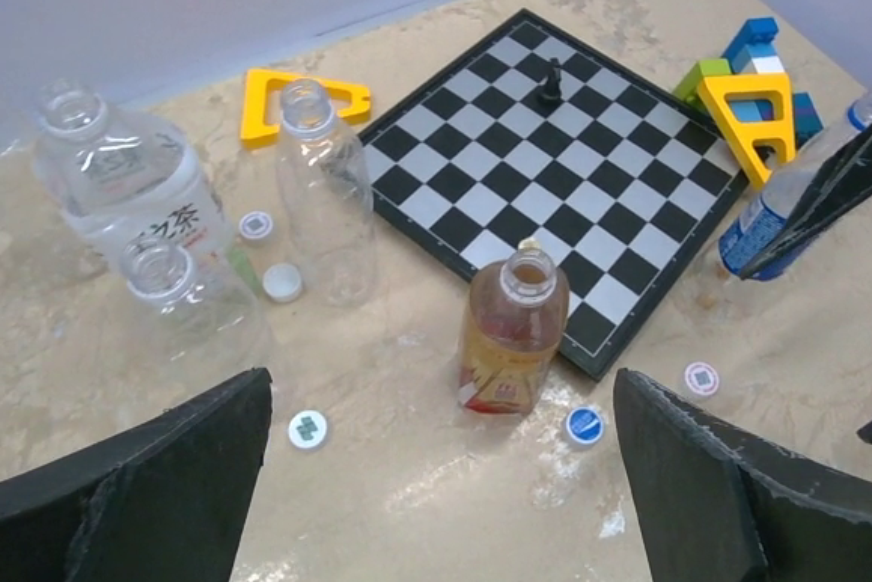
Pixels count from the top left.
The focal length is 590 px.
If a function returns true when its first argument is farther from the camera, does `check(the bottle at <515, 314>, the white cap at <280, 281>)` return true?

No

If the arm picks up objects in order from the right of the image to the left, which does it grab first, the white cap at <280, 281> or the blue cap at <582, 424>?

The blue cap

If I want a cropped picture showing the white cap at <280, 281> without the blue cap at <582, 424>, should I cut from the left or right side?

Right

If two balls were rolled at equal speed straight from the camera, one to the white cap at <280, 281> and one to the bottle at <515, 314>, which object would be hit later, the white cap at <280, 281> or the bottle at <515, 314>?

The white cap

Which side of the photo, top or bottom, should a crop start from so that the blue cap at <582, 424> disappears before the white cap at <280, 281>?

Bottom

